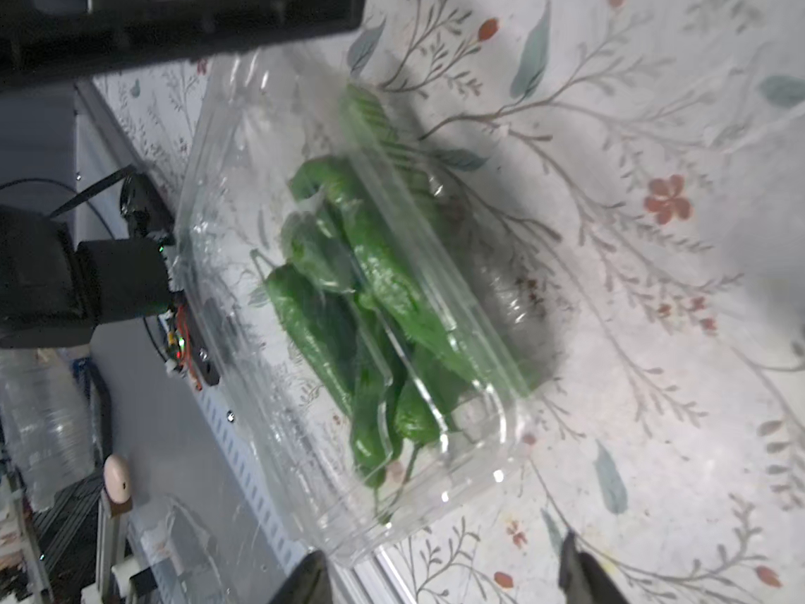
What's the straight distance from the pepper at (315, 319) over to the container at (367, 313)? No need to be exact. The distance is about 0.03 meters.
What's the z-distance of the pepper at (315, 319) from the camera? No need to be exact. Close to 0.22 meters.
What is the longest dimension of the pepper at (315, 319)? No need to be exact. 0.06 meters end to end.
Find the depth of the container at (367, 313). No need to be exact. It's 0.20 meters away.
